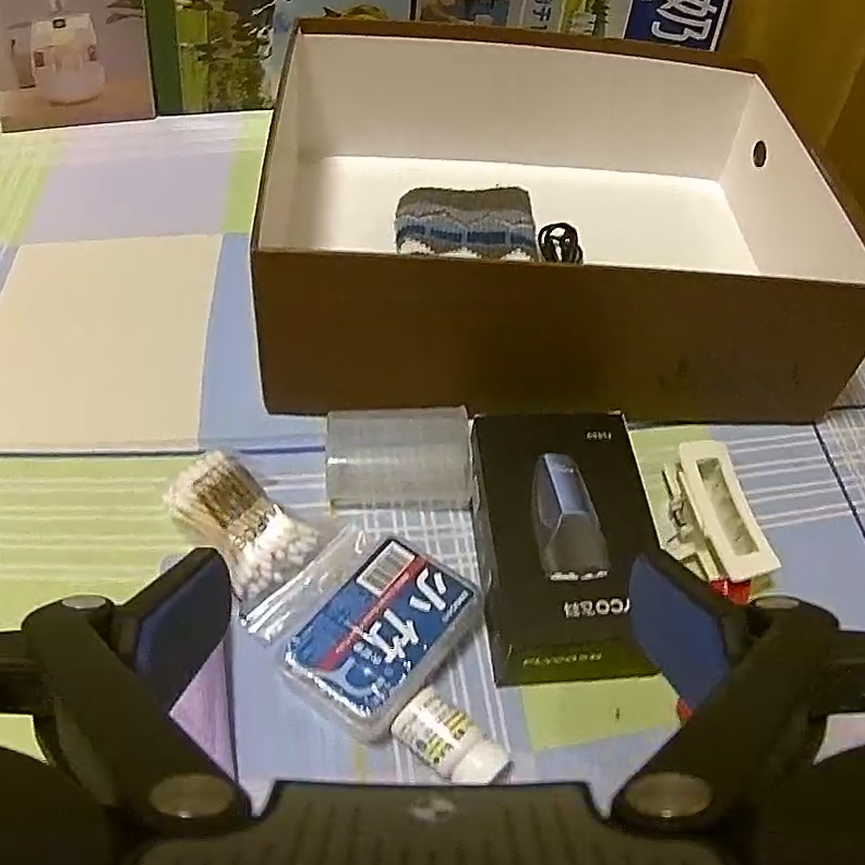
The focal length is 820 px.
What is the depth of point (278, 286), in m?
0.364
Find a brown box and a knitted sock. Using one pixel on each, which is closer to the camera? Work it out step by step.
Brown box: pixel (734, 290), depth ≈ 37.6 cm
Knitted sock: pixel (437, 221), depth ≈ 51.9 cm
Compare the depths: 37.6 < 51.9
Closer to the camera: brown box
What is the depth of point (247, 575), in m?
0.361
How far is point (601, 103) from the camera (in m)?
0.566
